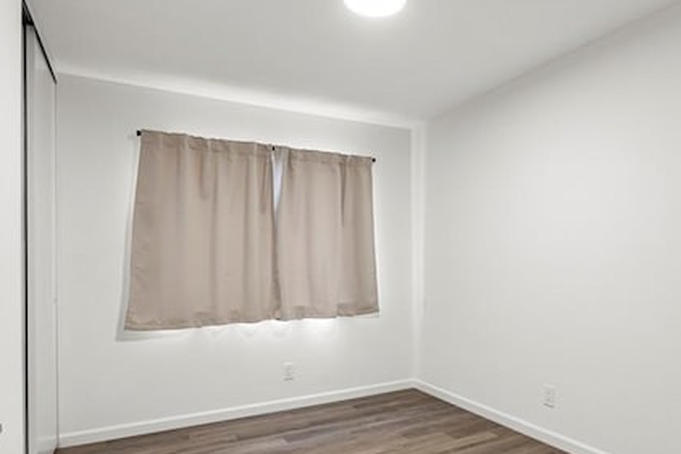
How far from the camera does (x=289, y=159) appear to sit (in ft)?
13.7

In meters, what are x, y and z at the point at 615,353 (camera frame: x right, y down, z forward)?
(1.61, 0.74, 2.57)

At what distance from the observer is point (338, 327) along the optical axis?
14.1ft

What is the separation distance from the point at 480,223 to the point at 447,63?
4.16ft

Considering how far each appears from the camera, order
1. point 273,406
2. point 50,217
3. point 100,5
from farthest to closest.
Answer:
point 273,406 > point 50,217 > point 100,5

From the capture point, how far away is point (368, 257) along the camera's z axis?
14.5ft

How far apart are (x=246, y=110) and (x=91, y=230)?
1458 millimetres

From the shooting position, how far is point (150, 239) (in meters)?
3.73

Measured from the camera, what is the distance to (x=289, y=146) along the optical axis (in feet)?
13.9

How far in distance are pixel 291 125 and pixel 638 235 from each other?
287 centimetres

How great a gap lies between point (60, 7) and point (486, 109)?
2785mm

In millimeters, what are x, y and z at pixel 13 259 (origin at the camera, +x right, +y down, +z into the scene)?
(-1172, 128, 1936)

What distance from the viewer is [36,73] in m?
2.89

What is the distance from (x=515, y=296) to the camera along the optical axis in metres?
3.38

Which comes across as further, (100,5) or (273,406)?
(273,406)

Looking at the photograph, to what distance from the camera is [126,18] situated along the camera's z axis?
288 centimetres

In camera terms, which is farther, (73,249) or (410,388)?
(410,388)

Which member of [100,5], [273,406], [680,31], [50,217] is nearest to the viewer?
[680,31]

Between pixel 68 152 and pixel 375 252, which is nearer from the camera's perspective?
pixel 68 152

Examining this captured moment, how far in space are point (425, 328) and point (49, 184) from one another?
3.10m

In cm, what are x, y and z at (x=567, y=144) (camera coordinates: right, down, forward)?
(149, -54, 300)

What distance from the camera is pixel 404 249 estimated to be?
464cm

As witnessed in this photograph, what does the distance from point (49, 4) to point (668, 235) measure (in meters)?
3.43
